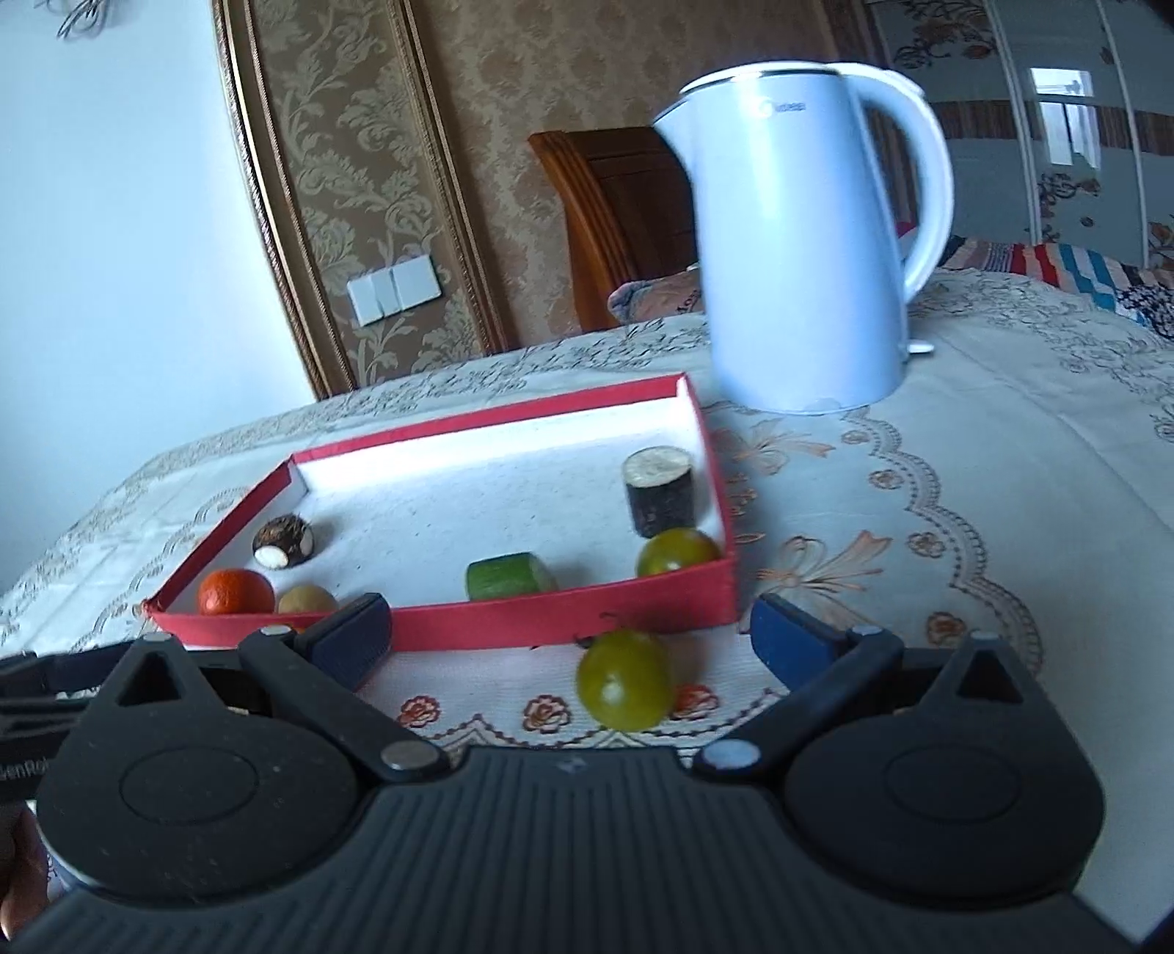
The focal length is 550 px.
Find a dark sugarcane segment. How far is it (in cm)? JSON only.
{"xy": [658, 475], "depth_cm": 24.4}
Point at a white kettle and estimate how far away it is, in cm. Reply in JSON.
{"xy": [808, 286], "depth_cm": 30.7}
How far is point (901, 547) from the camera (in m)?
0.203
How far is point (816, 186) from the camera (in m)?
0.280
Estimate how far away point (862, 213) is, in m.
0.286
